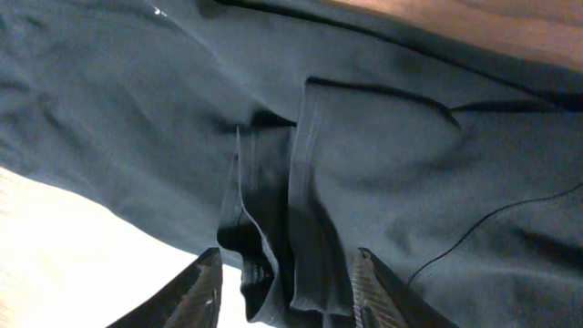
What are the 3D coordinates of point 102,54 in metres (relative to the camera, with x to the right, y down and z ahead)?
(-0.123, -0.072, 0.194)

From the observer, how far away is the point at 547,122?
150 millimetres

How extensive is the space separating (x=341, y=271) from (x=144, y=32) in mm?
194

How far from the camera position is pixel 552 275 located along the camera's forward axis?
16.0 cm

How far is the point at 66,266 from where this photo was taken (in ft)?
0.858

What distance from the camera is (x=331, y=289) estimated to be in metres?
0.181

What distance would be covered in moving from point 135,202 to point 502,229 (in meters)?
0.228

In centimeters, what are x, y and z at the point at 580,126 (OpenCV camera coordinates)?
(14.6, -1.8, 14.7)

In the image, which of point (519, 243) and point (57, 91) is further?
point (57, 91)

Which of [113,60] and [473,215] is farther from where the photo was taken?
[113,60]

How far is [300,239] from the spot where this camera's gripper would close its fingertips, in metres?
0.084

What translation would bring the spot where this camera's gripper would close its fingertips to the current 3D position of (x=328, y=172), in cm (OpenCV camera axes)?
(2.4, -2.9, 8.0)

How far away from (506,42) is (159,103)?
0.203 m

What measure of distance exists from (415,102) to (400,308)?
0.126 metres

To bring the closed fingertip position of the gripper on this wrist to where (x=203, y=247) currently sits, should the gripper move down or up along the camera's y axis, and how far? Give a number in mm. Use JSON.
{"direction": "down", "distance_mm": 23}

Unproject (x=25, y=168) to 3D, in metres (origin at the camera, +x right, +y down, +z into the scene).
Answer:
(-0.209, 0.004, 0.232)

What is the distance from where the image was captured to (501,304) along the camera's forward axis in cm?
17.4

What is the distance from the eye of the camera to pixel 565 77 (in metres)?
0.150

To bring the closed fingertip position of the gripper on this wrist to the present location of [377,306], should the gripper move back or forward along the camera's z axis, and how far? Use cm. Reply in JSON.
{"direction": "back", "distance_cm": 2.5}

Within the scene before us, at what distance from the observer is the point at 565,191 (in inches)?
5.92

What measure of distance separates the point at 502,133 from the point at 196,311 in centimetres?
16.7

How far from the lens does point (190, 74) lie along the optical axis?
7.26 inches

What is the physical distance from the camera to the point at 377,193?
0.170 meters

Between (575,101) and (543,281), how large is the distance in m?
0.099
